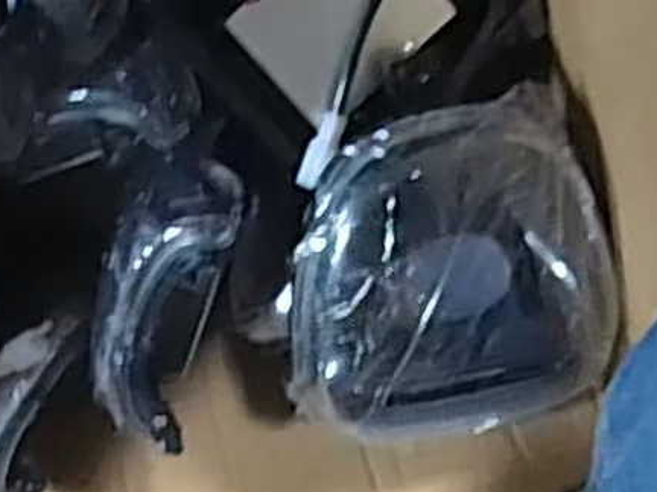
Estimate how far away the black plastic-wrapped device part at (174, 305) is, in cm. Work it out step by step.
Endpoints: (197, 156), (121, 431)
True size: about 11.9 cm
Apparent size = sqrt((197 - 121)^2 + (431 - 156)^2) = 285 px
Focal length: about 1150 px
Depth = focal length * true size / apparent size = 1150 * 11.9 / 285 = 48.0 cm
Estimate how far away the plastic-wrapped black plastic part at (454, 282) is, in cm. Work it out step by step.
Endpoints: (457, 105), (457, 433)
True size: about 12.6 cm
Apparent size = 433 - 105 = 328 px
Depth = focal length * true size / apparent size = 1150 * 12.6 / 328 = 44.2 cm
